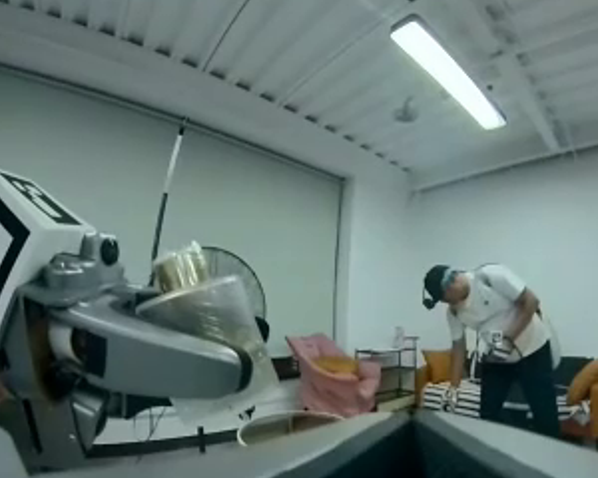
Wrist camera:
When the spot at 335,309 and the spot at 549,407 are compared by distance to the camera, the closer is the spot at 549,407.
The distance from the camera to the spot at 479,172 comes out to 2.80 metres.
The distance from the spot at 208,178 to the spot at 479,172 is 2.69 metres.
Going straight from the spot at 549,407 to the spot at 335,309 covers 2.21 metres.
Relative to the camera, the spot at 208,178 sits at a depth of 2.74 metres.
The vector from the spot at 531,60 to the spot at 315,297 has a length of 2.82 metres.
The camera depth at the spot at 315,297 is 3.07 metres.
